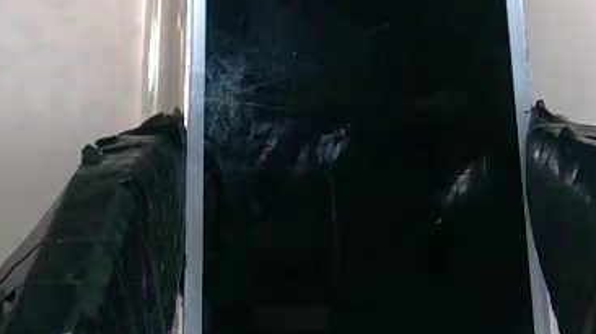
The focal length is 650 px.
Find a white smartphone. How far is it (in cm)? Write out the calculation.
Position in the image: (368, 328)
Edge pixels: (188, 113), (528, 113)
Apparent span = 528 - 188 = 340 px
Actual span ~ 5.3 cm
Depth = focal length * actual span / apparent span = 650 * 5.3 / 340 = 10.1 cm
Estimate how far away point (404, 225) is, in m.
0.096
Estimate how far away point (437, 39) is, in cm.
10.3
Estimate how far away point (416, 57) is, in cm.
10.2
